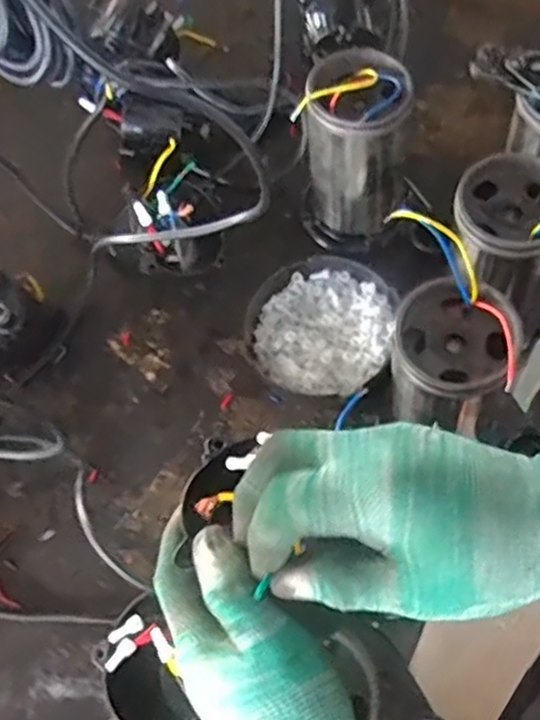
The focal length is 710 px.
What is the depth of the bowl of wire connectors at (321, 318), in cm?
68.1
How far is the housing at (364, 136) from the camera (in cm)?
66.6
